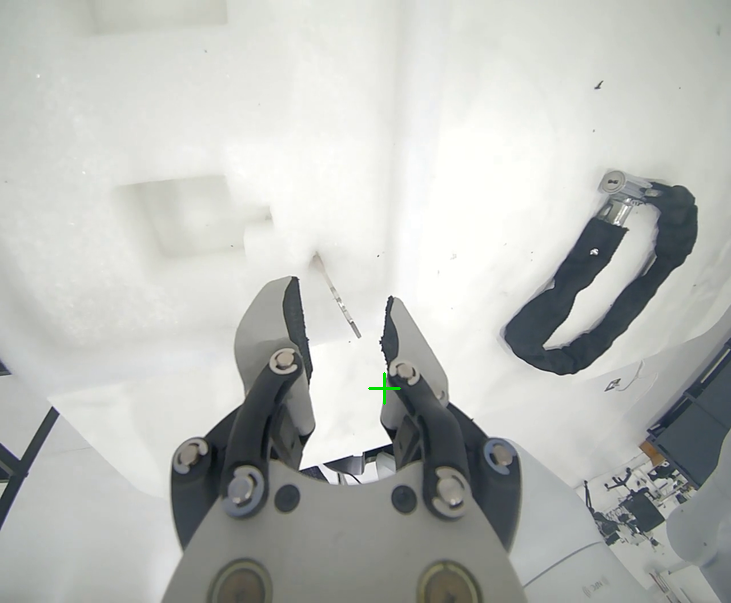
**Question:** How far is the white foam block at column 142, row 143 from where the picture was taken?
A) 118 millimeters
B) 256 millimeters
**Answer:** A) 118 millimeters

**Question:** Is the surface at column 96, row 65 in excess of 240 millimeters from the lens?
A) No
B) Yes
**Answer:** A) No

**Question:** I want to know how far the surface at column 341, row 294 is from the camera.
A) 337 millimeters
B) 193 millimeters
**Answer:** B) 193 millimeters

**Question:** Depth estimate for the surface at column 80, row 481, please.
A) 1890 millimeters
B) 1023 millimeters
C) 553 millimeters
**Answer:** B) 1023 millimeters

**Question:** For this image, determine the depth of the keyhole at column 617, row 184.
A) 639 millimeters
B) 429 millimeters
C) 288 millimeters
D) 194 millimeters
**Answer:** D) 194 millimeters

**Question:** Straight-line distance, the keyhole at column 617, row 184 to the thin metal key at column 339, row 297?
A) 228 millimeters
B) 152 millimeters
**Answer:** A) 228 millimeters

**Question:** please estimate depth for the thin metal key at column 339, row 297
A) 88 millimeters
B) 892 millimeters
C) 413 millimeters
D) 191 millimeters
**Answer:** D) 191 millimeters

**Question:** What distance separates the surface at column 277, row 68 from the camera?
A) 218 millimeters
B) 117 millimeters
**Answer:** B) 117 millimeters

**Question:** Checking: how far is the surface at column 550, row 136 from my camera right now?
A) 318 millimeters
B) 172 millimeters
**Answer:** B) 172 millimeters

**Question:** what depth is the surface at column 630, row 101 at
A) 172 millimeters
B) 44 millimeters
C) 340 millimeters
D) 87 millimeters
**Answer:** A) 172 millimeters

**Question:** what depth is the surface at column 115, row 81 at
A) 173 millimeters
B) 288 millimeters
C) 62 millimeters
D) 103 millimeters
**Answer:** D) 103 millimeters

